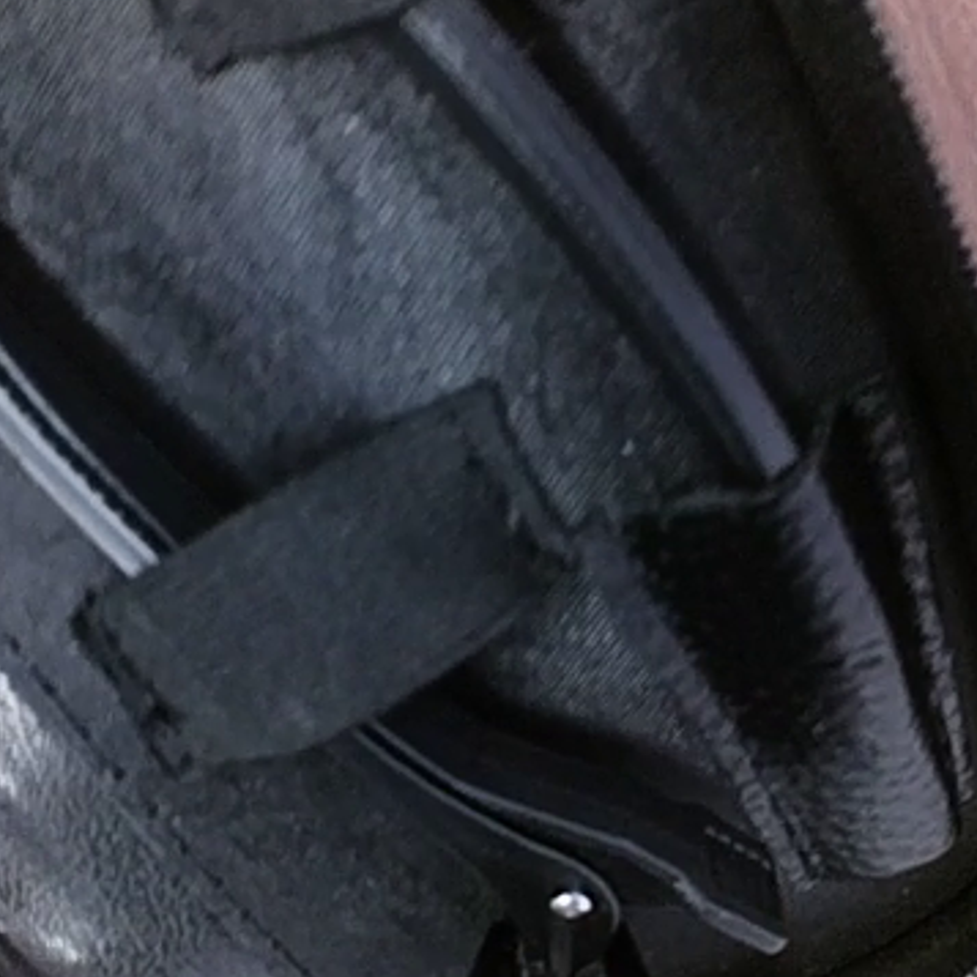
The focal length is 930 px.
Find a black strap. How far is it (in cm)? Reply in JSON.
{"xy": [376, 573], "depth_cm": 6.9}
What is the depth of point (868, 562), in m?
0.085
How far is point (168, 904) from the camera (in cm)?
8.3
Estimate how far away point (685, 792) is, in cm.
9.3
